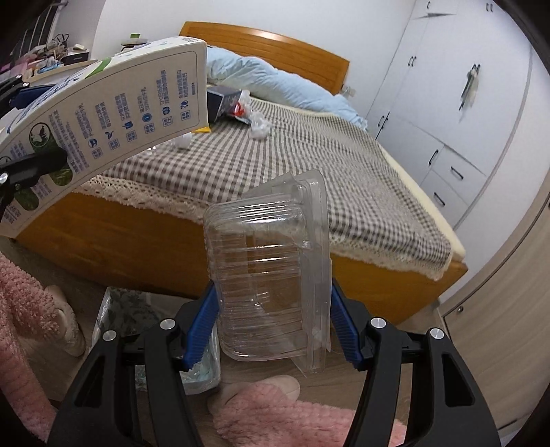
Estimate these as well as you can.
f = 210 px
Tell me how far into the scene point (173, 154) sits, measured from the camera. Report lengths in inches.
11.8 inches

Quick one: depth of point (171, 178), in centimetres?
26.6 centimetres

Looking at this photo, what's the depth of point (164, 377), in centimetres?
4.9 centimetres

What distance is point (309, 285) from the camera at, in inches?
4.6 inches

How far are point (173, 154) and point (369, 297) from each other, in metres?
0.523 metres

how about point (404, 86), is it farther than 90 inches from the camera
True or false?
false

